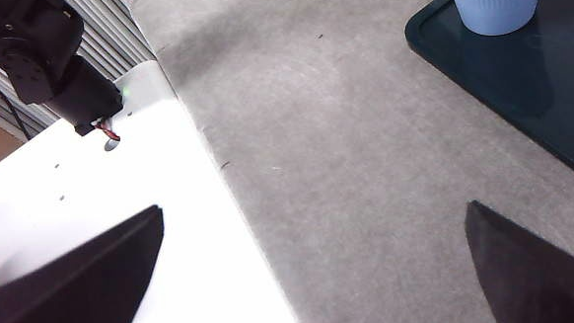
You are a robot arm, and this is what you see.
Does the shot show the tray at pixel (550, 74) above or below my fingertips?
above
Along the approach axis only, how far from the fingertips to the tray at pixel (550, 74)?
approximately 7.9 inches
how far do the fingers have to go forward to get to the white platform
approximately 11.5 inches
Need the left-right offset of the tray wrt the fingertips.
right by 6.6 inches
